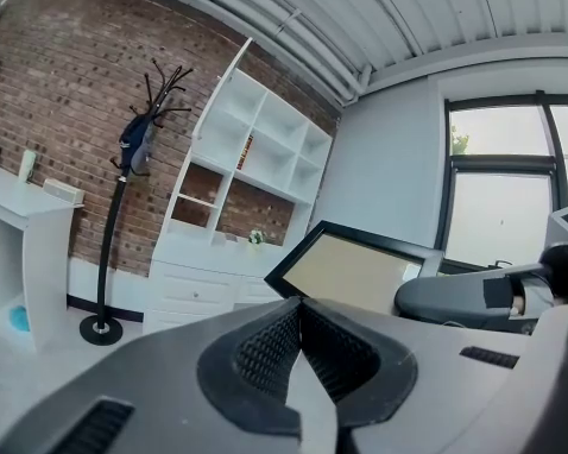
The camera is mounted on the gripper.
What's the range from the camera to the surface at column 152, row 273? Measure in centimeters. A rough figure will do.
65 centimeters
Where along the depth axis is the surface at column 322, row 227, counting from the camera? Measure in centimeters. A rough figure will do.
24 centimeters
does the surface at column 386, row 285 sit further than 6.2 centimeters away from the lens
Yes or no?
yes
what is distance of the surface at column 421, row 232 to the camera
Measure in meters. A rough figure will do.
1.11 meters
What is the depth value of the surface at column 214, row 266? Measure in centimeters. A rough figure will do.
83 centimeters
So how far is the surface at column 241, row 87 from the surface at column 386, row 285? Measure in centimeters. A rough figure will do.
155 centimeters
